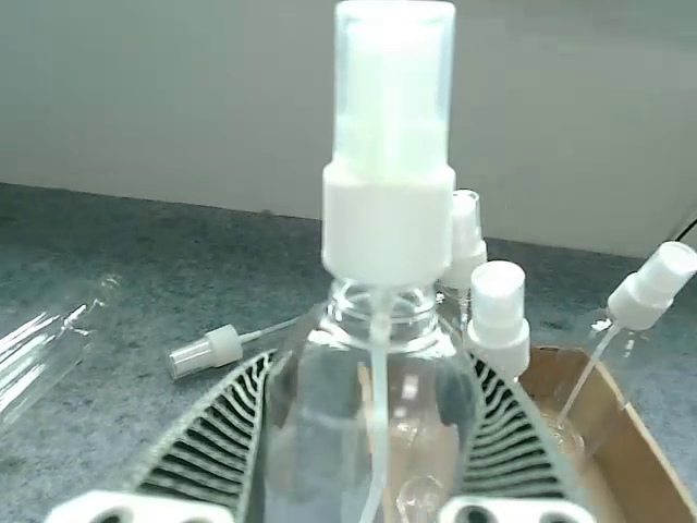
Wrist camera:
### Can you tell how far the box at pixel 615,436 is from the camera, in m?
I'd say 0.285 metres.

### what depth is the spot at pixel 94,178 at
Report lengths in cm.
Approximately 45.1 centimetres.

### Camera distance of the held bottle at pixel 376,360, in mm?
86 millimetres, roughly.

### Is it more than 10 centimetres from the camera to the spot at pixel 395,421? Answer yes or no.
No.

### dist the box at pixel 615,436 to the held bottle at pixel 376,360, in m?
About 0.260 metres.

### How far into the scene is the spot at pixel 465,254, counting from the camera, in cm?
22.5 centimetres from the camera.

